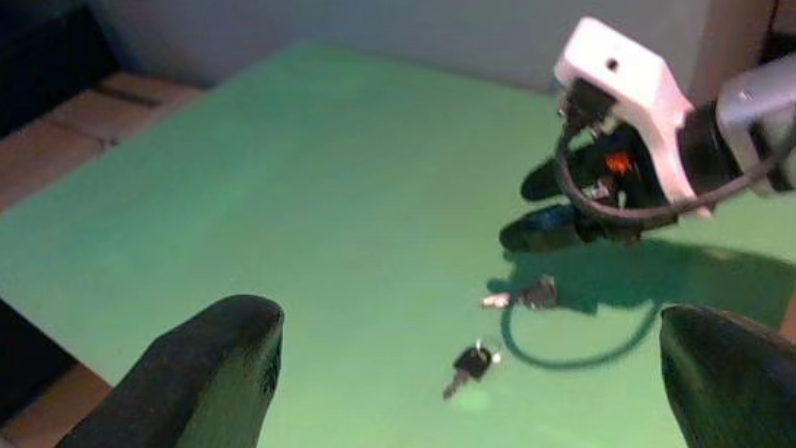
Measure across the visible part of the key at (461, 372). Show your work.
Real size ~ 3.6 cm
Edge pixels: (446, 387), (487, 350)
Size in the image = sqrt((487 - 446)**2 + (387 - 350)**2) = 55 px
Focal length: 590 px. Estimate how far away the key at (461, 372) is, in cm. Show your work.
Depth = focal length * real size / size in the image = 590 * 3.6 / 55 = 38.6 cm
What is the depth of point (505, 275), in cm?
43.0
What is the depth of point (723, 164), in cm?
28.1
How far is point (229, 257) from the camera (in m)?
0.470
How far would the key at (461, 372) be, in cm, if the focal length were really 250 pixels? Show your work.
Depth = focal length * real size / size in the image = 250 * 3.6 / 55 = 16.4 cm
